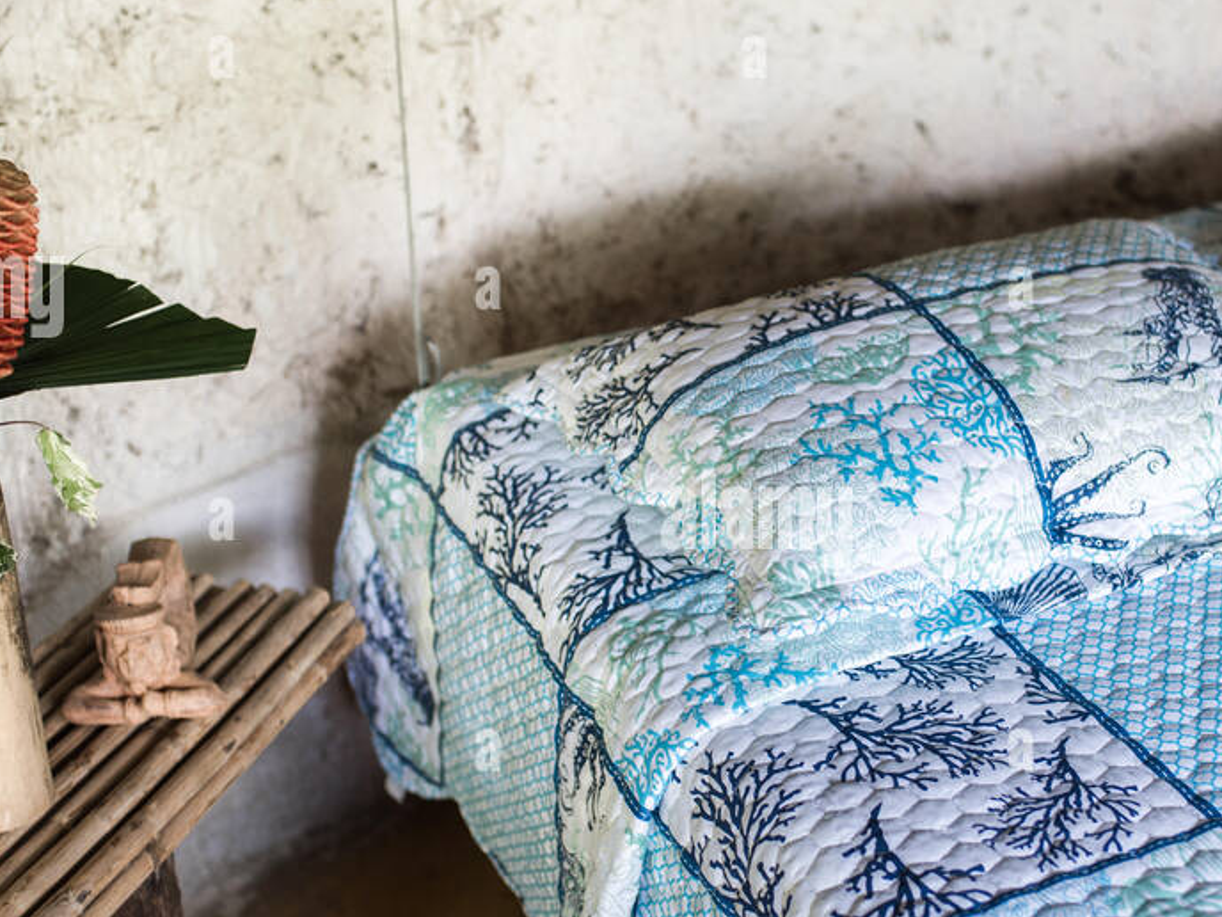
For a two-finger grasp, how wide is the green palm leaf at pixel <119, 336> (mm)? 73
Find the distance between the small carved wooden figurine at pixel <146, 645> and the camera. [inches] 73.1
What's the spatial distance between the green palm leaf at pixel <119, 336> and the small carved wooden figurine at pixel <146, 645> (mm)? 264
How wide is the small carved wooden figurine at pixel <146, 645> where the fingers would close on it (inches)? 4.2
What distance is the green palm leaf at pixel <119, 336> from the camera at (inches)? 67.3
